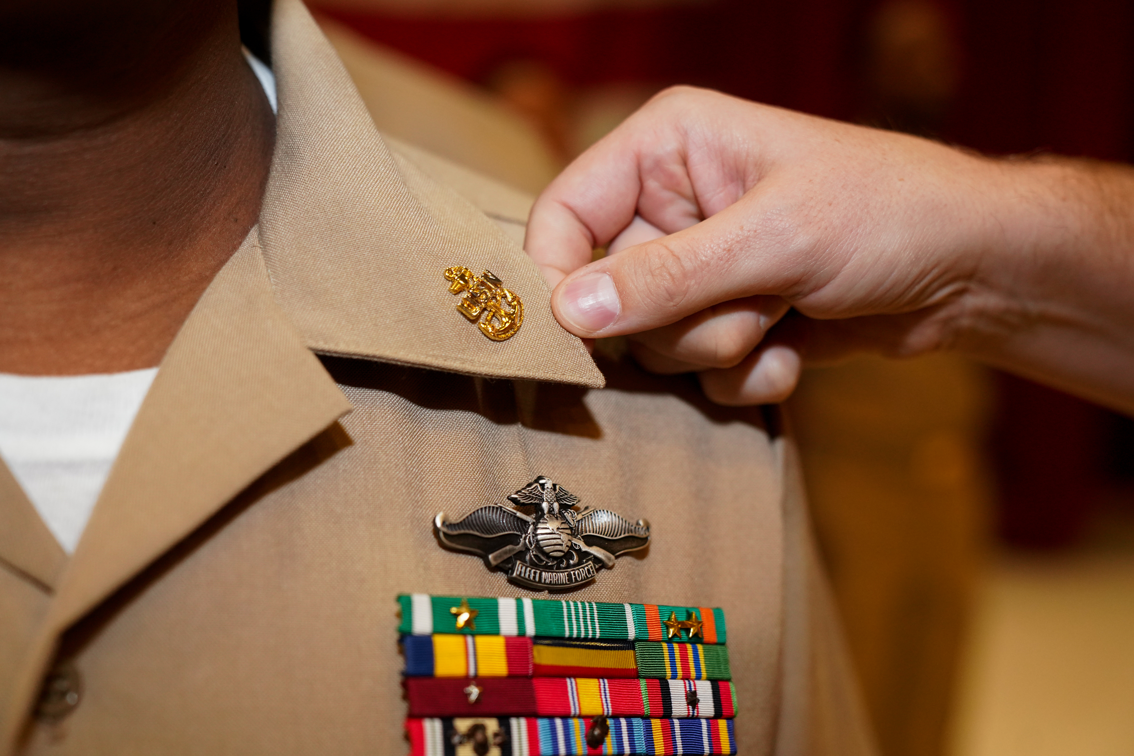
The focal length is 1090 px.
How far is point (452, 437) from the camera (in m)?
0.278
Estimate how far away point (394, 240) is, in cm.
27.5
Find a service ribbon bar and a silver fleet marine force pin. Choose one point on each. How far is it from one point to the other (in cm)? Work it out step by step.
Service ribbon bar: pixel (572, 696), depth ≈ 26.9 cm
Silver fleet marine force pin: pixel (544, 536), depth ≈ 27.1 cm
Gap in the image plane ≈ 4.0 cm
Depth gap = 27.1 - 26.9 = 0.2 cm
Distance = √(gap in the image plane² + depth gap²) = √(4.0² + 0.2²) = 4.0 cm
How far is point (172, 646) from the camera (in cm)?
23.9
